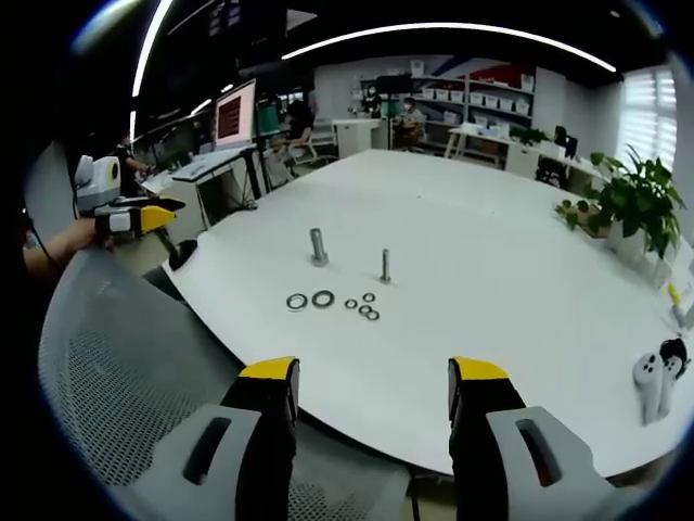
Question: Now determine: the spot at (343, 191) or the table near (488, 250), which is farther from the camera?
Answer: the spot at (343, 191)

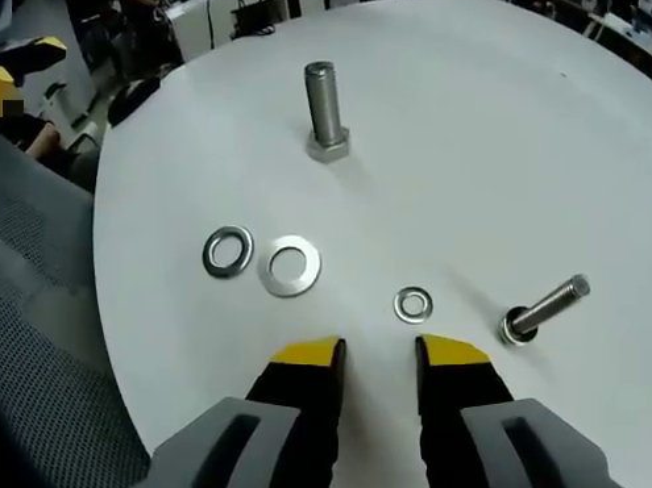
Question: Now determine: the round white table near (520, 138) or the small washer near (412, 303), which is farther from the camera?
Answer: the round white table

